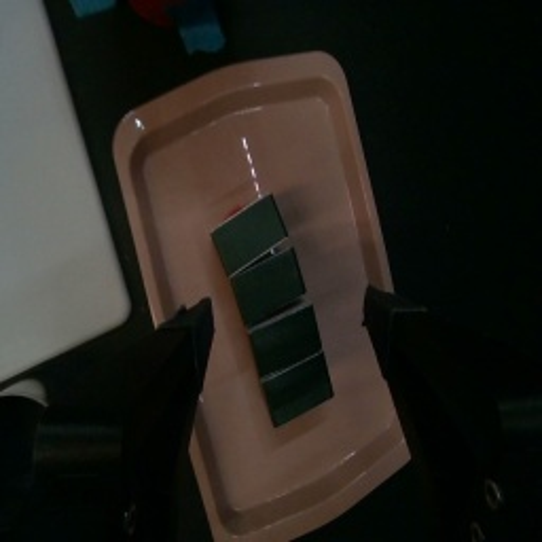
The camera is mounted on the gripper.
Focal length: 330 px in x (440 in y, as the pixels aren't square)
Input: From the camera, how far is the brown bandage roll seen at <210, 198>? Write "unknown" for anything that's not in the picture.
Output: unknown
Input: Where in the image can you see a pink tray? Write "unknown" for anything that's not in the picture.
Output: <187, 170>
